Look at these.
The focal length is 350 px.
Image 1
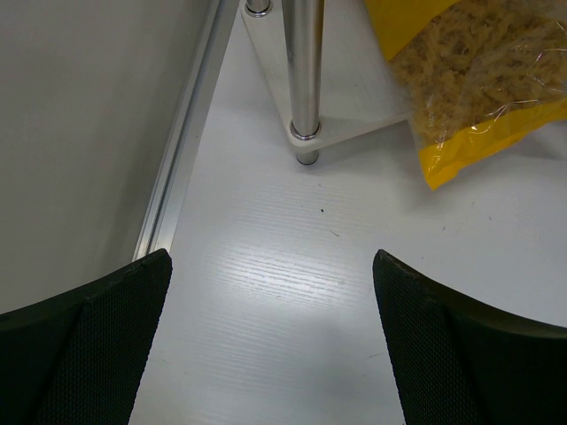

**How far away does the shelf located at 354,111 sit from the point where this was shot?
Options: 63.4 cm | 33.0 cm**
33.0 cm

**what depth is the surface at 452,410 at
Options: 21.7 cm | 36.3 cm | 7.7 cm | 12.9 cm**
7.7 cm

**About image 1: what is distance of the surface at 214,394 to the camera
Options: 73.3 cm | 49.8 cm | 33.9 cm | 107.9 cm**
33.9 cm

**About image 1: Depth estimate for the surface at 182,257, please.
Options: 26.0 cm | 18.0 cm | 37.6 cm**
37.6 cm

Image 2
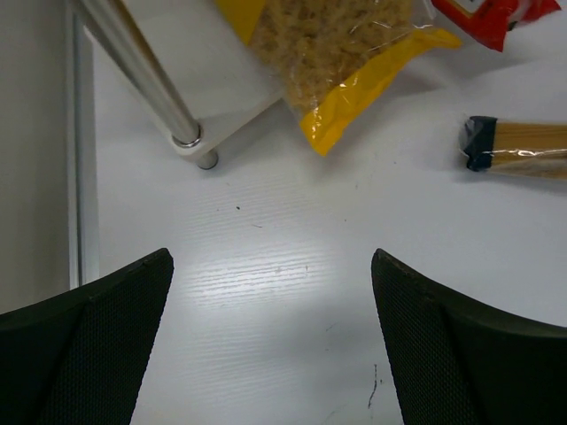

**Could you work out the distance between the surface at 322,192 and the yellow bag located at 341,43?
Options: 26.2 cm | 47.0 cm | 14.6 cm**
14.6 cm

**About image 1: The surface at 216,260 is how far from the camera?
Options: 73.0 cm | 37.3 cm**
37.3 cm

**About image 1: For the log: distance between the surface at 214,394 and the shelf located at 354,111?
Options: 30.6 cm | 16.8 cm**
30.6 cm

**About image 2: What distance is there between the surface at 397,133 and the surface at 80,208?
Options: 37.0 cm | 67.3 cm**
37.0 cm

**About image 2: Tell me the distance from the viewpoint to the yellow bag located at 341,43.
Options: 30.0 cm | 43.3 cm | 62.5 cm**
30.0 cm

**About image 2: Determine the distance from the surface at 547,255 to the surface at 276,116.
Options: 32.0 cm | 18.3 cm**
32.0 cm

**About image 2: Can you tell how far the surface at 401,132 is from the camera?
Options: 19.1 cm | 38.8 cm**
38.8 cm

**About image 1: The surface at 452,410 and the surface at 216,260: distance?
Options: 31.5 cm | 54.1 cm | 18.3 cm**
31.5 cm

